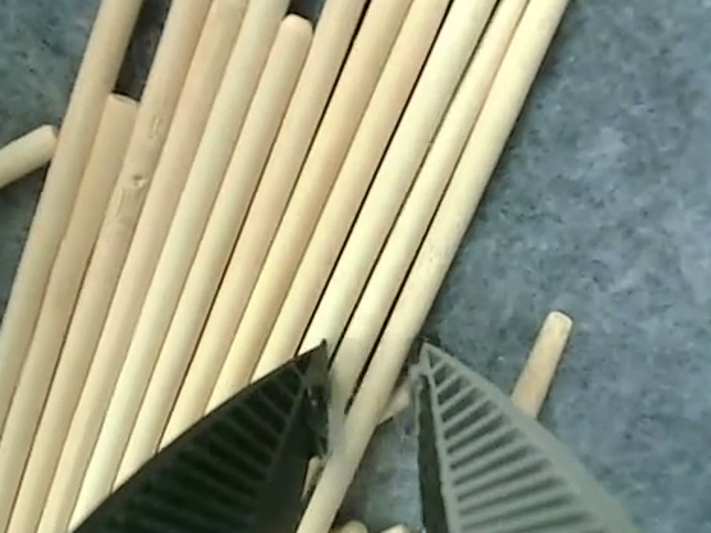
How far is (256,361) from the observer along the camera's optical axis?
127mm

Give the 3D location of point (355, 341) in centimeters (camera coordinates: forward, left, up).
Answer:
(12.3, 0.0, -1.4)

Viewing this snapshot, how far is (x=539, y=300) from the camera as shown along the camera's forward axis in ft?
0.402

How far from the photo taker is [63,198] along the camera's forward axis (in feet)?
0.384

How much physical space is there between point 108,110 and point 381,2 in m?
0.047

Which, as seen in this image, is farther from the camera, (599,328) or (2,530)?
(2,530)

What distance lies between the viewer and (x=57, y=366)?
0.432ft

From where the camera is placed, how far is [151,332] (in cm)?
12.6

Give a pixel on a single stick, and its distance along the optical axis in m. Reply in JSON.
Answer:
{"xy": [478, 159], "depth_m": 0.110}

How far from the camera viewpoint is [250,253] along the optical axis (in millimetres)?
119

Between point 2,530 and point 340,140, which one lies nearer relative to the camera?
point 340,140

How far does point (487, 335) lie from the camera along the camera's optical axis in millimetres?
126

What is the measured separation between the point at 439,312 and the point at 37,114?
0.078 meters

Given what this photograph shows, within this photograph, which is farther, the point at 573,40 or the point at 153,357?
the point at 153,357

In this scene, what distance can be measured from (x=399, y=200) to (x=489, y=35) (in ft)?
0.095

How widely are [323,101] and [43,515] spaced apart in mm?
102

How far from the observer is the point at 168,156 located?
11.4 cm

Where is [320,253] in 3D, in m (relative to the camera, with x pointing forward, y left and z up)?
(0.119, 0.006, 0.002)
